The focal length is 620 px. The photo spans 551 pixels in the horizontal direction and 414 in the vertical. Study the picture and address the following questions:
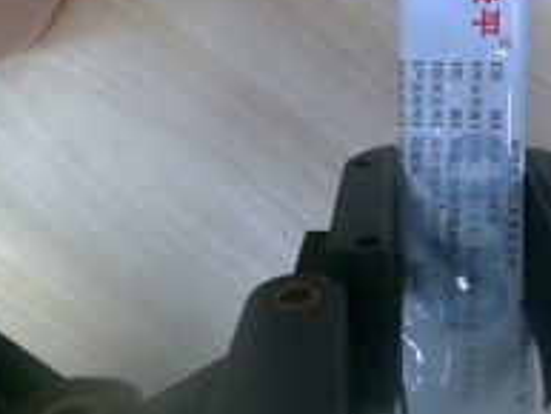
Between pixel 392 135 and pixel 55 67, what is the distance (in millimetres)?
88

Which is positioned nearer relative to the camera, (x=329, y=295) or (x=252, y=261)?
(x=329, y=295)

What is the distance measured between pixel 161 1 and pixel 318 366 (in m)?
0.119

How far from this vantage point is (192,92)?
16.1cm

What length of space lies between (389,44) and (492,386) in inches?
3.29

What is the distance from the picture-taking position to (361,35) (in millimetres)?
144

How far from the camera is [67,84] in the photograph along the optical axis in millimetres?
170

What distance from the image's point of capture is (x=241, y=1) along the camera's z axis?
5.90 inches

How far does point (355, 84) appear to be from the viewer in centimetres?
14.8

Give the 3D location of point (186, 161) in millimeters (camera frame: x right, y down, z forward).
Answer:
(-22, -12, 168)

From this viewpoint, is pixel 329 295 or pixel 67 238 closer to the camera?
pixel 329 295

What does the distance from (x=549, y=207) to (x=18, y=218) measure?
5.94 inches

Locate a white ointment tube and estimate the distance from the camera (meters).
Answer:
[463,107], 0.089 meters

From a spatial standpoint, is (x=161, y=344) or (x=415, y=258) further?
(x=161, y=344)

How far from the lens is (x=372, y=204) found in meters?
0.086

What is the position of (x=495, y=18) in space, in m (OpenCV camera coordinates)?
(0.032, -0.028, 0.085)

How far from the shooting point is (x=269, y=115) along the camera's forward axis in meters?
0.157

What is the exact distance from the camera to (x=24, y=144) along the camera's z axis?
0.180 m
